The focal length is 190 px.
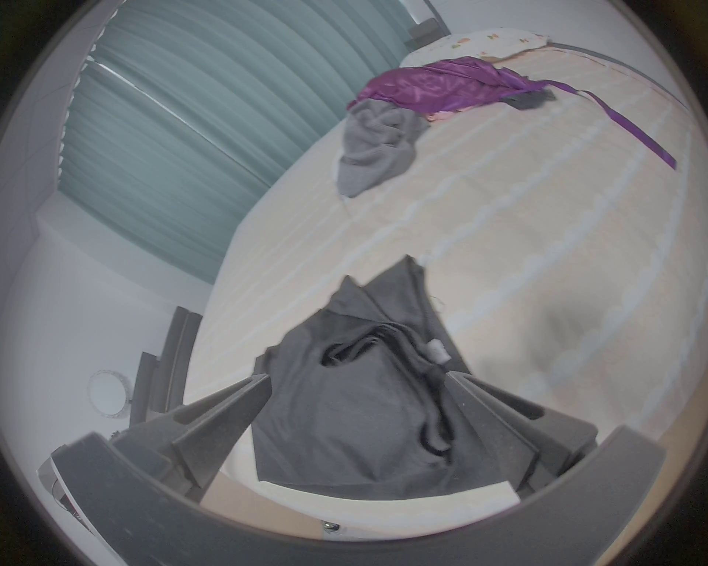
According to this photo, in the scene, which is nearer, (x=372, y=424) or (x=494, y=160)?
(x=372, y=424)

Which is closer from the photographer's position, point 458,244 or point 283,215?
point 458,244

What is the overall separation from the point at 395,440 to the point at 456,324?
0.362 feet

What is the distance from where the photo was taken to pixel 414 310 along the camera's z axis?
0.574 ft

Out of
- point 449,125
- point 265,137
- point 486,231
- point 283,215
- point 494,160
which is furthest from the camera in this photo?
point 265,137

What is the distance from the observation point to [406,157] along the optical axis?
274mm

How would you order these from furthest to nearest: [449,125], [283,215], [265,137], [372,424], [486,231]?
[265,137] > [283,215] > [449,125] > [486,231] > [372,424]

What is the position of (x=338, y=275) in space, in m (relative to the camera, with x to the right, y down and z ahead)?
(-0.023, -0.011, 0.279)

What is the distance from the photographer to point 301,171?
0.79 meters

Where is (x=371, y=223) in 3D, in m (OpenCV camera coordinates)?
(0.027, -0.090, 0.282)

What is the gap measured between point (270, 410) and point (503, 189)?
411 millimetres

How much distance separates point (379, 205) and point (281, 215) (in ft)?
1.51

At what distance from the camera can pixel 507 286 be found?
136 mm

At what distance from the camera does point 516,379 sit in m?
0.10

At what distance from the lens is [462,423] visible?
0.11m

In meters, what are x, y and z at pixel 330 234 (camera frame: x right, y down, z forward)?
(-0.042, -0.089, 0.342)

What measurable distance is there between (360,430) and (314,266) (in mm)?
257

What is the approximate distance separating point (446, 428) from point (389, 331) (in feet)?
0.31

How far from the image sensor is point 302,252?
0.38 metres

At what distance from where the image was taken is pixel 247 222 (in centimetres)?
115.5

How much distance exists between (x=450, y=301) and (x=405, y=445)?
0.424ft

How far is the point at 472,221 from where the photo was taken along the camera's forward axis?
17.9 cm

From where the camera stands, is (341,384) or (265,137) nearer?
(341,384)
